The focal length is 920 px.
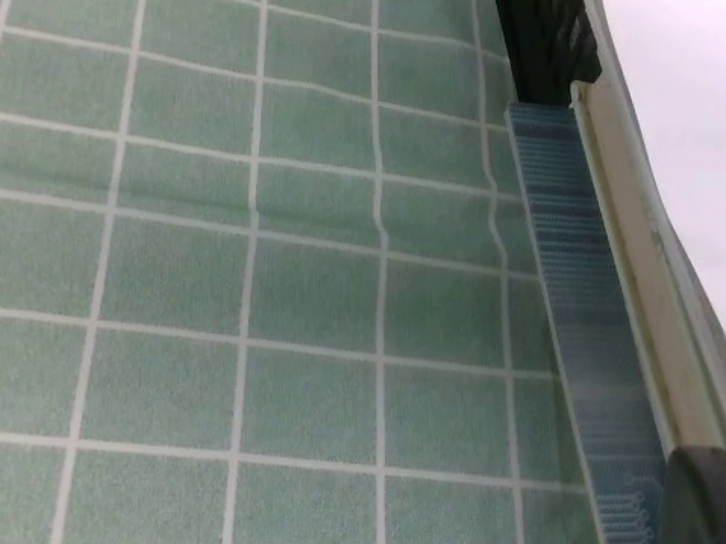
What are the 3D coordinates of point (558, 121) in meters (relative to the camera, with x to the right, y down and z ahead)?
(0.069, -0.053, 0.325)

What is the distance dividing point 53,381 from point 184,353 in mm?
41

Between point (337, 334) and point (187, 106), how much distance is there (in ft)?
0.356

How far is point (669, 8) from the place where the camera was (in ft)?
0.875

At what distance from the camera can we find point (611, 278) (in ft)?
0.968

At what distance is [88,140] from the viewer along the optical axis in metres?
0.337

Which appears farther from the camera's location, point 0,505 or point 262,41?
point 262,41

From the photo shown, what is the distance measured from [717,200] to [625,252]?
40mm

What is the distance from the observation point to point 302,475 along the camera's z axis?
0.296 meters

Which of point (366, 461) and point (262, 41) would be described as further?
point (262, 41)

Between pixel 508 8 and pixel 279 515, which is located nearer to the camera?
pixel 279 515

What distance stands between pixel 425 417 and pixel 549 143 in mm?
104

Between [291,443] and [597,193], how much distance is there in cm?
12.7

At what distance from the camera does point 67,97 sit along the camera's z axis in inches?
13.53

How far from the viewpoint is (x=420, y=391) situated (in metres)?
0.321

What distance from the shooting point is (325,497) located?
0.294 meters

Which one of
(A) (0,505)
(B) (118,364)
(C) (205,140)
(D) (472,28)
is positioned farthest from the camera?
(D) (472,28)

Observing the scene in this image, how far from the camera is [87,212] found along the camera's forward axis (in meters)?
0.320

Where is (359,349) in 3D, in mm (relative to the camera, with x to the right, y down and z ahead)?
(-1, 27, 323)

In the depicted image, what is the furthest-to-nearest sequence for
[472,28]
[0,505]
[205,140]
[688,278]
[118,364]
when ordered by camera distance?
1. [472,28]
2. [205,140]
3. [118,364]
4. [0,505]
5. [688,278]

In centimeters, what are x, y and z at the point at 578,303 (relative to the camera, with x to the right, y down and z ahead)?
(6.8, 1.0, 28.8)

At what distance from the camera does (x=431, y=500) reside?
0.991 ft

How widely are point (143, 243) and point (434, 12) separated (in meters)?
0.183
